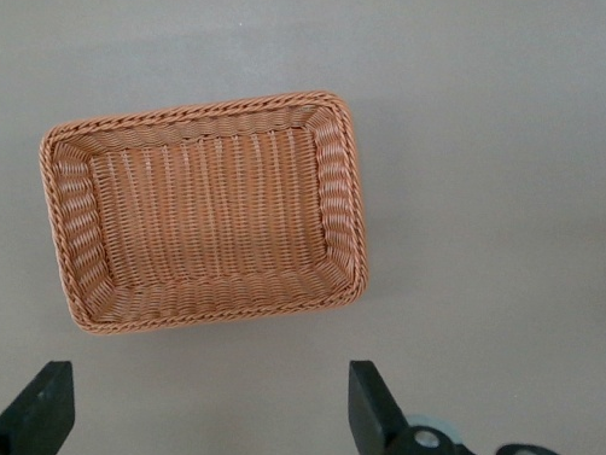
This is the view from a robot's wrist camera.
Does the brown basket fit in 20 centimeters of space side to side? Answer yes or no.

no

